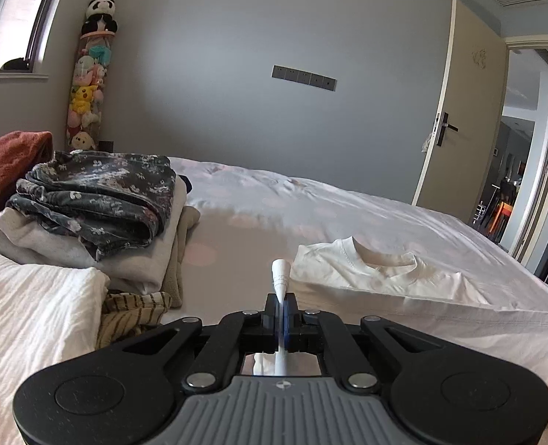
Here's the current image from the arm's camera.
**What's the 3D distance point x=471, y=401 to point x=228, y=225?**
~21.5 inches.

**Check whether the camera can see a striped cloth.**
Yes.

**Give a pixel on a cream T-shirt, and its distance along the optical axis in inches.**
x=384, y=272, 20.0 inches

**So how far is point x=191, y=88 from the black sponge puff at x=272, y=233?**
I can't see the black sponge puff here.

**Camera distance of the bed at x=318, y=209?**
~31.2 inches.

